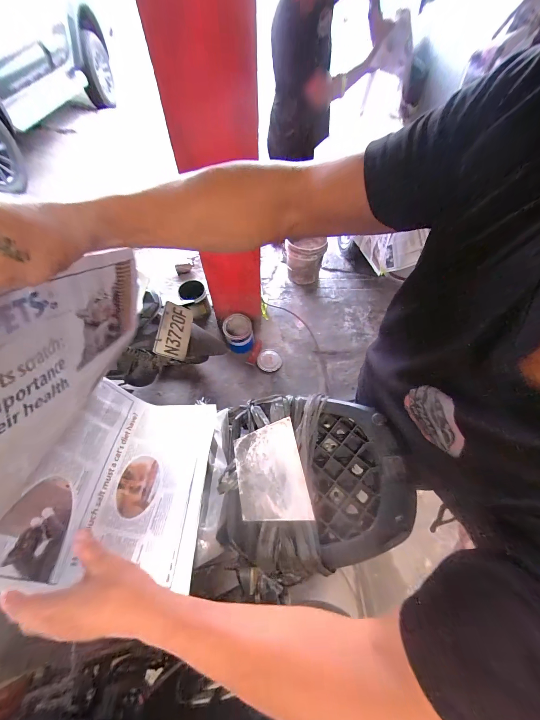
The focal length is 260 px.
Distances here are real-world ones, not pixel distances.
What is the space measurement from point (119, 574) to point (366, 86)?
209.2 cm

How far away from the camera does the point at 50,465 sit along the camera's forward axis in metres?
0.368

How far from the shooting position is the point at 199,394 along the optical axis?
1.460 metres

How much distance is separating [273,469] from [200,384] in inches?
44.49

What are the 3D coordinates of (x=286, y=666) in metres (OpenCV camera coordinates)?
(0.016, 0.285, 0.239)

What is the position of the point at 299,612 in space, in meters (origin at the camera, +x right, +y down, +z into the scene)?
(0.032, 0.277, 0.282)

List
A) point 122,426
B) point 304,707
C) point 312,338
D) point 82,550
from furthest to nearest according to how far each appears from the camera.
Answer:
point 312,338 > point 122,426 > point 82,550 > point 304,707

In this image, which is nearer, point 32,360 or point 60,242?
point 60,242

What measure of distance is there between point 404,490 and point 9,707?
111.5 centimetres

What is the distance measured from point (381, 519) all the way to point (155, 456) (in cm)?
42.4

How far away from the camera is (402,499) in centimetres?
34.7

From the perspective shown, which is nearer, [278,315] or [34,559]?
[34,559]

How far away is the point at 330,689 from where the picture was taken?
22.3 centimetres

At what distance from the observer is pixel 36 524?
335 millimetres

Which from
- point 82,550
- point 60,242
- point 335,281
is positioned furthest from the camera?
point 335,281

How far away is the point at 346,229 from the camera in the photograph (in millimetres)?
306

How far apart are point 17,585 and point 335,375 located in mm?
1446

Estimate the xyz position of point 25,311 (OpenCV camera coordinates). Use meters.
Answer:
(-0.224, -0.044, 0.235)

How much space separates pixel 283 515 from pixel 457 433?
0.825ft

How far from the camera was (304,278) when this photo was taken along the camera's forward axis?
1839 millimetres

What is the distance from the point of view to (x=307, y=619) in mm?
273

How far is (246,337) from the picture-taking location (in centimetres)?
151.0

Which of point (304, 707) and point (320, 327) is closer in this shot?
point (304, 707)
